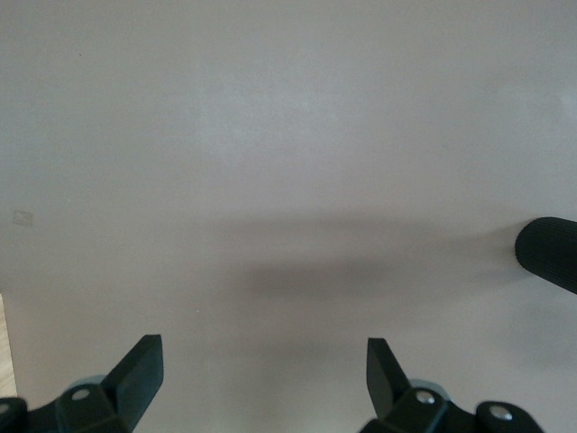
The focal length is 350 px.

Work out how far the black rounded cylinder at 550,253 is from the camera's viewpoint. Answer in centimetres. Approx. 47.8 cm
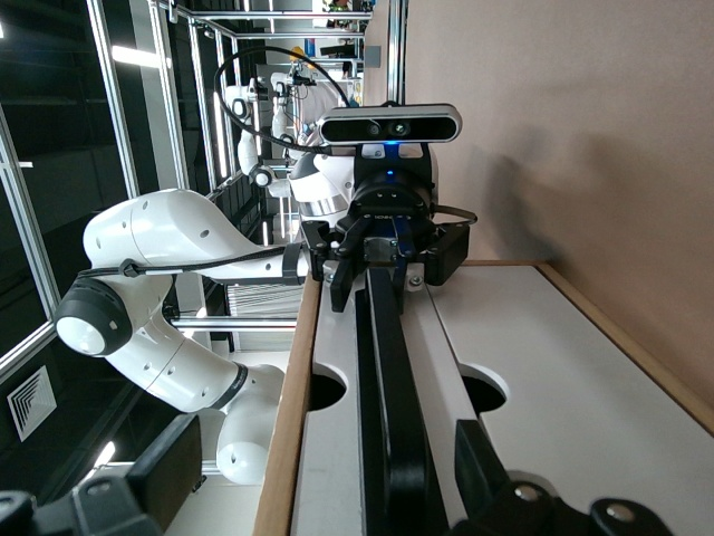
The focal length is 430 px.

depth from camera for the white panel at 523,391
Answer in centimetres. Approx. 21.3 cm
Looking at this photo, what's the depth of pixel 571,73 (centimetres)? Approx. 32.5 cm
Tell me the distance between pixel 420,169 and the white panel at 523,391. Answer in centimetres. Approx. 19.2 cm
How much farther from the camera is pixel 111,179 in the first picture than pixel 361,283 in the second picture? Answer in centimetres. 21.7 cm
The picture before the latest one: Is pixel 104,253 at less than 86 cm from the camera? Yes
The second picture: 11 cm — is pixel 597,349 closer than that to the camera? No
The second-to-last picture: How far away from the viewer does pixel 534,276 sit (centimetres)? Approx. 55.9 cm
